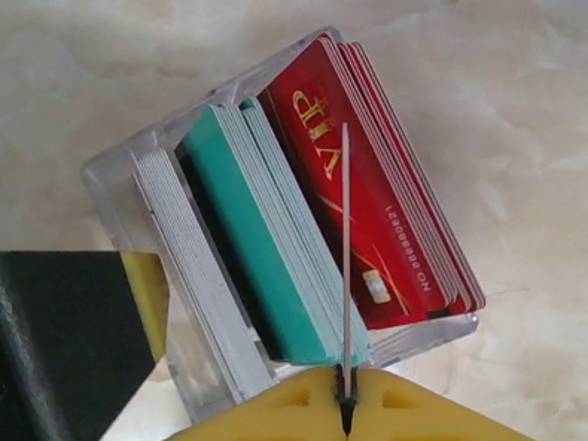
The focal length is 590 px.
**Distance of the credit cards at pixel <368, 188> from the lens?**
About 17.1 centimeters.

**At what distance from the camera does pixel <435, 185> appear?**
About 23.5 centimeters.

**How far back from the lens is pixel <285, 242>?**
About 17.6 centimeters.

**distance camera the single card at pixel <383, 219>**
About 17.2 centimeters.

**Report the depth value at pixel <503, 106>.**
About 23.0 centimeters.

